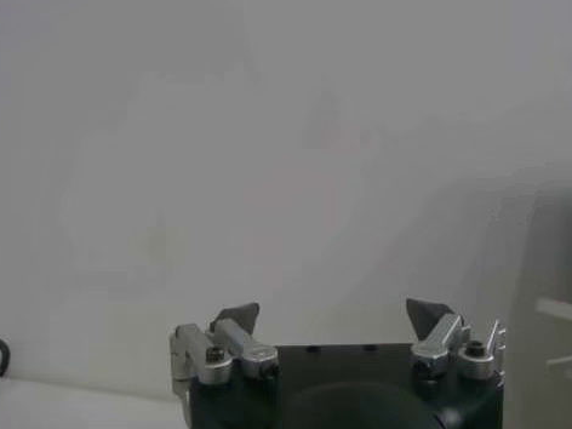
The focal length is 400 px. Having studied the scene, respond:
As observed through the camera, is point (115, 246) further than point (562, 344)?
No

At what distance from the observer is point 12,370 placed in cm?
44.2

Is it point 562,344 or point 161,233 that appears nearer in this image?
point 161,233

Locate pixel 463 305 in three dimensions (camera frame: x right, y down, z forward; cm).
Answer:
(25.2, 12.9, 54.4)

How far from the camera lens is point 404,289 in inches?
20.75

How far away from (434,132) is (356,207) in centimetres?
15.7

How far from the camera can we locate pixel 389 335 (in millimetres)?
521

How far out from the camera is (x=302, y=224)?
50.5 centimetres

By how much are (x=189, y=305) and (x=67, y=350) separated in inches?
5.21

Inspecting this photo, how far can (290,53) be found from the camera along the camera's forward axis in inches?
19.79

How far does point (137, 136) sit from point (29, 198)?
0.13 m

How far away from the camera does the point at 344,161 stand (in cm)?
51.7

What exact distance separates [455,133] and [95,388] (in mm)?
550

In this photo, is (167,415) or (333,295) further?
(333,295)

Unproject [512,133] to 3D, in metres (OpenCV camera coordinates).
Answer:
(0.339, -0.121, 0.571)

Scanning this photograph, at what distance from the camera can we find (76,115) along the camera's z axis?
0.46 meters

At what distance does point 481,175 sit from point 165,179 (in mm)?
429

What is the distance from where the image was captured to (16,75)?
45.2cm

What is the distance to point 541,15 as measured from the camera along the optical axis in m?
0.59

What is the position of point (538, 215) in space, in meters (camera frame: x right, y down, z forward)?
(0.386, 0.001, 0.576)

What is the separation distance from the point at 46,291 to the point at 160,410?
0.17m
